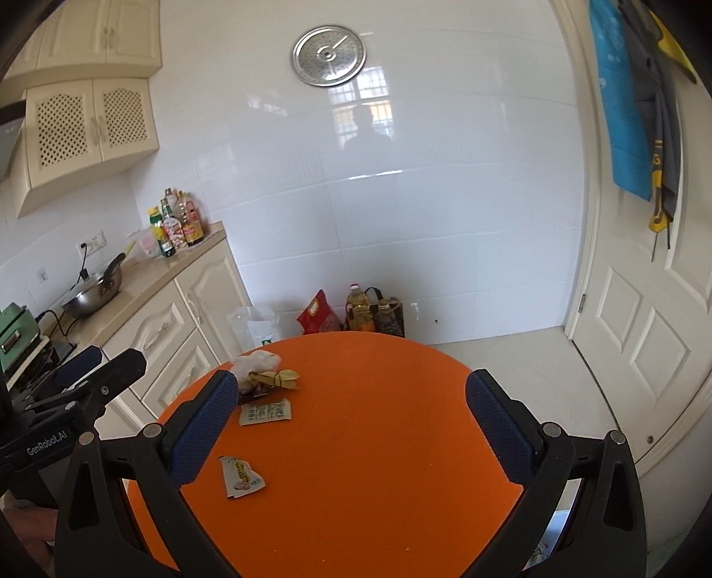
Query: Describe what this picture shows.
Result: A gripper reaches over an orange table with a few small packets on it, in a white-tiled kitchen with cream cabinets, a counter with a pan and bottles, and a white door on the right.
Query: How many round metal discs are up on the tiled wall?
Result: There is one round metal disc on the wall.
Query: How far is the spot at pixel (246, 118) located from the spot located at (258, 360) in cm?
Result: about 102.9 centimetres
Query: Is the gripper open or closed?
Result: The gripper is open.
Query: which is nearer, the spot at pixel (373, 287) or the spot at pixel (347, 175)
Result: the spot at pixel (347, 175)
Query: Could you estimate how far the spot at pixel (312, 102) is from the camera in cm?
Result: about 88.7 centimetres
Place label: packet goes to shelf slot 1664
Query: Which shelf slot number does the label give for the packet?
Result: The label gives shelf slot 1664.
Query: I want to know how far the spot located at (258, 360) is from the camera. (Unit: cm)
Result: about 42.0 centimetres
